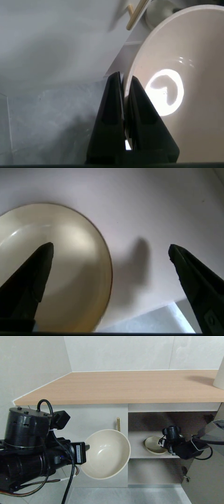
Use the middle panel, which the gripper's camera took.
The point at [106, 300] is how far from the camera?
Around 162 mm.
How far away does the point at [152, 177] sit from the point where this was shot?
Around 192 mm.
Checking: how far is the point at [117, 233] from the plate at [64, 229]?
Around 59 mm.
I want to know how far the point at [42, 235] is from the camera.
Around 159 mm.
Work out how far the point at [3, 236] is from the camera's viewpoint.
Around 154 mm.
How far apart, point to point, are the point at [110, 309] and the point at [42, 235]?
Around 106 mm.
